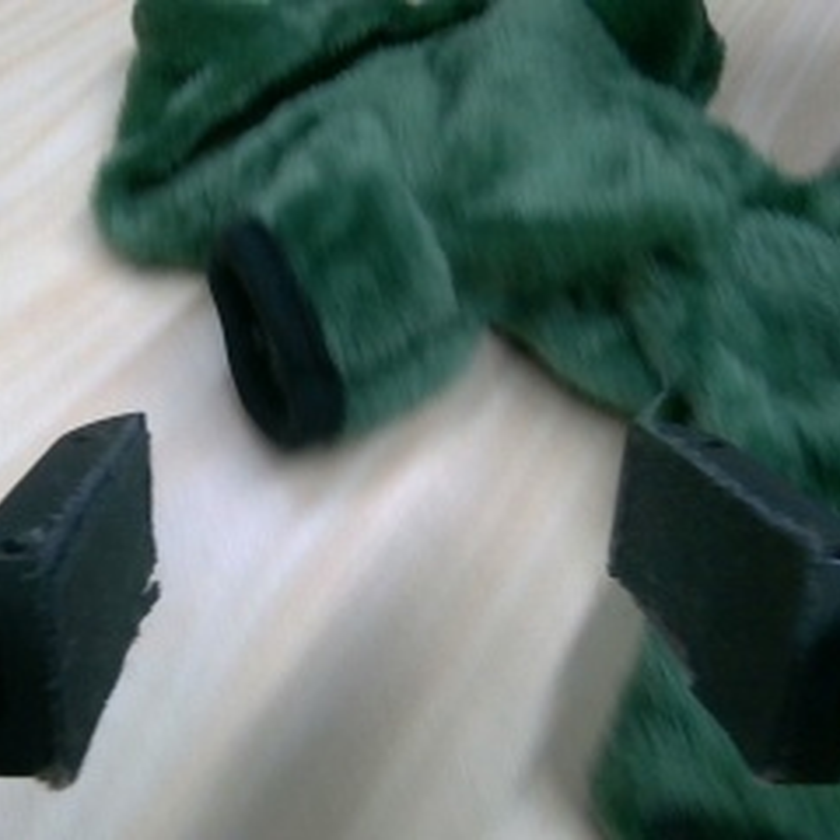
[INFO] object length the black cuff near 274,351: 0.046 metres
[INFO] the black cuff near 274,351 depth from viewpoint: 0.150 metres
